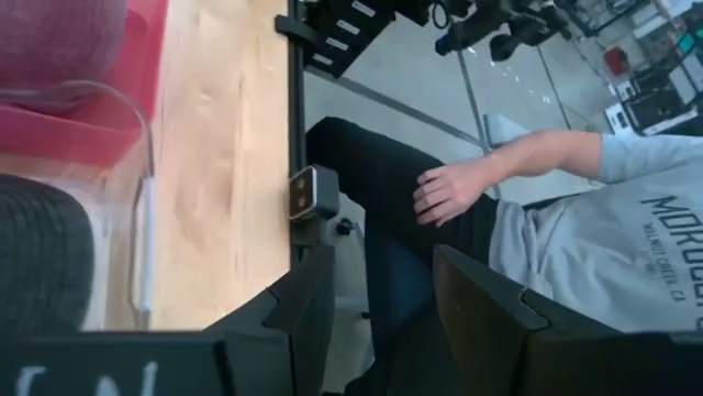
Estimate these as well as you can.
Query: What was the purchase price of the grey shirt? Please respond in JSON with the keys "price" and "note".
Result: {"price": null, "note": "The price cannot be determined from the photo."}
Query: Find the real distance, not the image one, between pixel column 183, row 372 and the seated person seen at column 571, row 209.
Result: 769 mm
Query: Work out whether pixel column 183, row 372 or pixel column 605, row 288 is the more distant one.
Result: pixel column 605, row 288
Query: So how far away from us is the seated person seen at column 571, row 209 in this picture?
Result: 673 mm
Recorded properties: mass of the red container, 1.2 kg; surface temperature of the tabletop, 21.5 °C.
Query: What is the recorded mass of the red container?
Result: The recorded mass of the red container is 1.2 kg.
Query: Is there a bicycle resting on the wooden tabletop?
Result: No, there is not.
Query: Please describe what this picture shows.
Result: The picture shows a wooden tabletop with a red container on it, beside a person in a grey shirt and dark trousers, with dark gripper jaws in the foreground and a cluttered room in the background.
